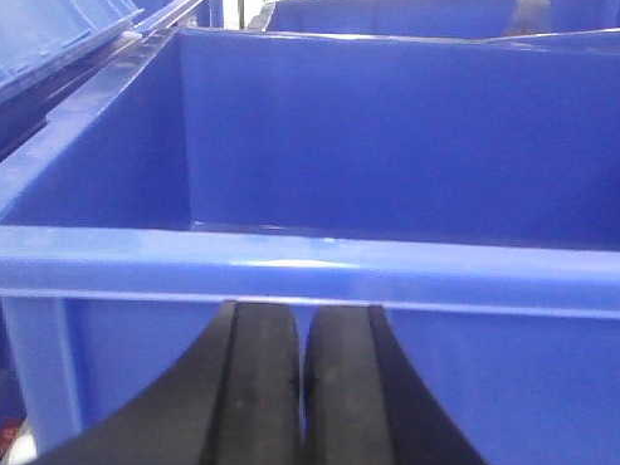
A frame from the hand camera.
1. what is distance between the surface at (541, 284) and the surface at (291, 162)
about 361 millimetres
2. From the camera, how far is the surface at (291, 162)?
about 528 millimetres
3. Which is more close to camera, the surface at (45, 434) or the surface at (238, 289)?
the surface at (238, 289)
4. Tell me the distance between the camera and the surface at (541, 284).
about 185 millimetres
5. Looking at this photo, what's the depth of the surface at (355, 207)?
about 540 millimetres
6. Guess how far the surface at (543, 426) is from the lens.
about 224 millimetres
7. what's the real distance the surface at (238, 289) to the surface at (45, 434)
about 99 millimetres
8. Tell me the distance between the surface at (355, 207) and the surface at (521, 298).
about 357 millimetres
